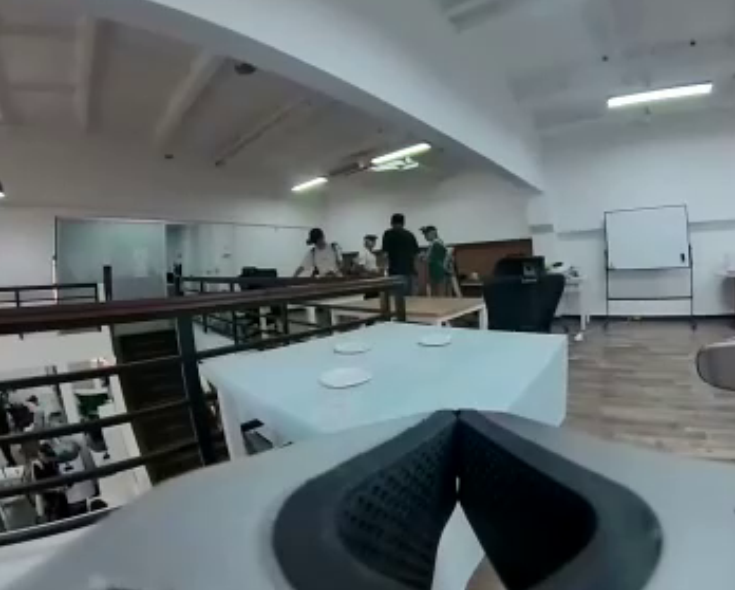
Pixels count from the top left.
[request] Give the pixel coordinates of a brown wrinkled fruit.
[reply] This image doesn't seem to have a brown wrinkled fruit in it.
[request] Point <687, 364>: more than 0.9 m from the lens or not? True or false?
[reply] True
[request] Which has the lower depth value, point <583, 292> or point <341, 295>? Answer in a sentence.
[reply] Of point <583, 292> and point <341, 295>, the lower depth value goes to point <341, 295>.
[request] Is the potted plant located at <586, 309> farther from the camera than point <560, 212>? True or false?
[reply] I don't see a potted plant.
